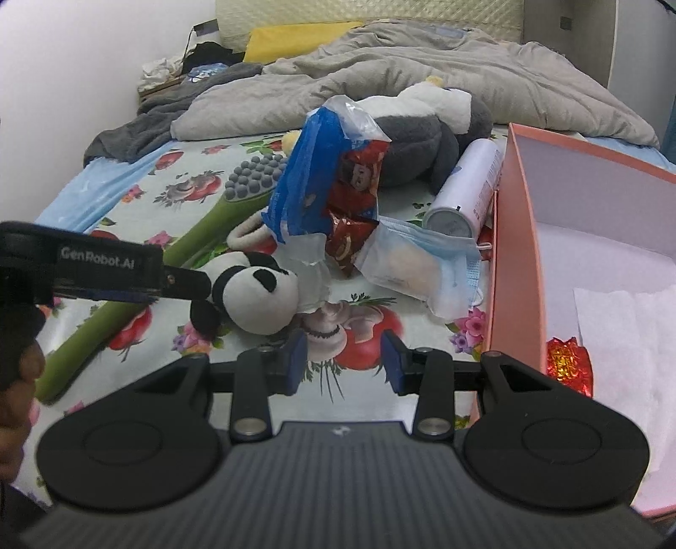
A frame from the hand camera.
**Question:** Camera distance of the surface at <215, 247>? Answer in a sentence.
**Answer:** The surface at <215, 247> sits about 35.5 cm away.

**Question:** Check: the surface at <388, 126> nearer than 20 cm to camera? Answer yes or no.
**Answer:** No.

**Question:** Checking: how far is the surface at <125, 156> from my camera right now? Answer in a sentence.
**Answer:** The camera is 61.3 cm from the surface at <125, 156>.

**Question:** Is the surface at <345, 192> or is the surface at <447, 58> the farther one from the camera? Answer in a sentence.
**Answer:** The surface at <447, 58> lies farther out.

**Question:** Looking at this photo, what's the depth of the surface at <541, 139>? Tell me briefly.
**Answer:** About 26.3 cm from the camera.

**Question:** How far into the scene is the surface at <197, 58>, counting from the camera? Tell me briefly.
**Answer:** Roughly 138.9 cm from the viewpoint.

